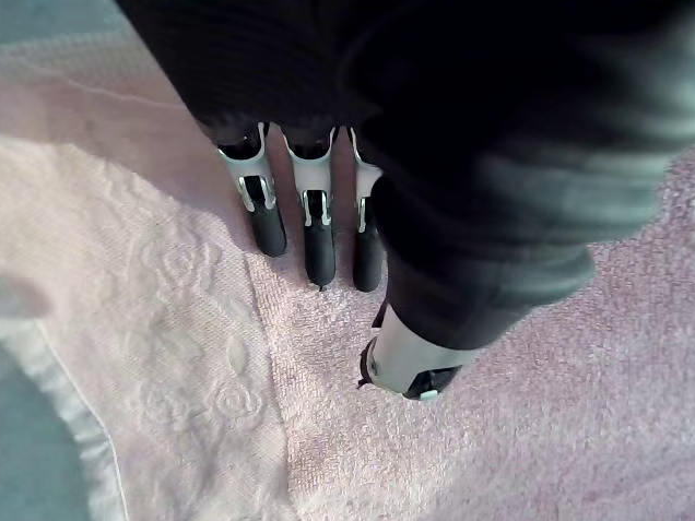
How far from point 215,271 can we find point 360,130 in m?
0.117

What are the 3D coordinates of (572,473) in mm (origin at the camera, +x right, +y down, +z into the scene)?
(116, 110, 163)

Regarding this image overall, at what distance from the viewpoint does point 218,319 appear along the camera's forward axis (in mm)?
161

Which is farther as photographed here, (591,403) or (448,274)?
(591,403)

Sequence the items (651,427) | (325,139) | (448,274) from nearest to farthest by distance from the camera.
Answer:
(448,274)
(325,139)
(651,427)

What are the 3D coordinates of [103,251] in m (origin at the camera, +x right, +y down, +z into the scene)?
(-0.111, -0.004, 0.154)

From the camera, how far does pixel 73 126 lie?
0.144m

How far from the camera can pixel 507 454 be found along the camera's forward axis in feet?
0.539

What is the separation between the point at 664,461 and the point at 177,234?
10.43 inches

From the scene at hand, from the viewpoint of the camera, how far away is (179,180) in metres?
0.152

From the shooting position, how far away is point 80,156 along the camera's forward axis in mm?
147

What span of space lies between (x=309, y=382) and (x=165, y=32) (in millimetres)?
149

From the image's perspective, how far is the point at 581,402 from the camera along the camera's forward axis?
0.159 metres

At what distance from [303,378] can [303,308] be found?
0.121 feet

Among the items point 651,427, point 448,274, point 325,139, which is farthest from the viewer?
point 651,427

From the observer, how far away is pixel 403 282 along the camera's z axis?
6.7 cm

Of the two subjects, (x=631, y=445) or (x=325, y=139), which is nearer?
(x=325, y=139)

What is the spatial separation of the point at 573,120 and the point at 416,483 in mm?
186

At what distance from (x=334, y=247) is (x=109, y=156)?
0.344ft

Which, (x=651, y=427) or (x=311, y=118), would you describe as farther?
(x=651, y=427)

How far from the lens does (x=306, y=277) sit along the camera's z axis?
0.161m

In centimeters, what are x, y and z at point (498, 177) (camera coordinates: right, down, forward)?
(2.1, -1.2, 4.6)

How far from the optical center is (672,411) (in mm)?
155
